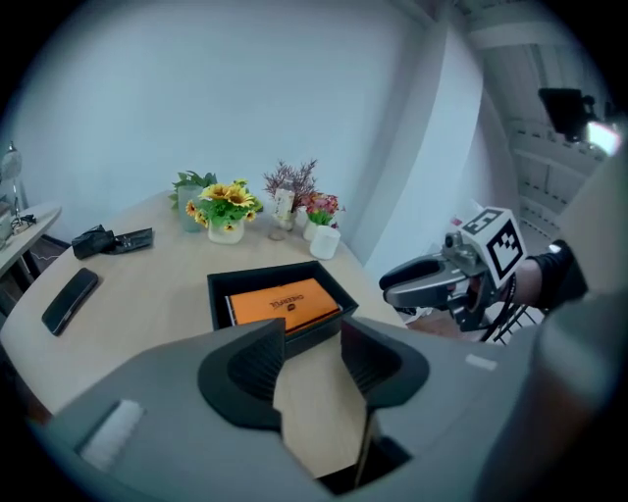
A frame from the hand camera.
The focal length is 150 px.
Camera distance of pixel <285, 298>? Measure in inches.
Answer: 8.3
Would you say pixel <252, 177> is behind pixel <323, 255>, depth-wise, from the camera's view? Yes or no?
Answer: Yes.
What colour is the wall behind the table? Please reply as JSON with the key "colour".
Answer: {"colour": "white"}
What depth would a depth sensor at the camera report for the spot located at <283, 303>? Measure in inches.
Answer: 8.0
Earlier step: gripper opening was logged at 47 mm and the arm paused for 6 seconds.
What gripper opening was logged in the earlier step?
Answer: 47 mm
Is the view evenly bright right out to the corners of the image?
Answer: No, the corners fade to black around the round, wide-angle view.
How far from the camera would you say pixel <421, 327> is? Measure in inches.
Answer: 54.4
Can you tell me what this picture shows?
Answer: A fisheye view past gripper jaws shows a light wooden table with an orange box in a black tray, some potted flowers and a few dark items, while a second gripper with a black-and-white marker reaches in from the right.
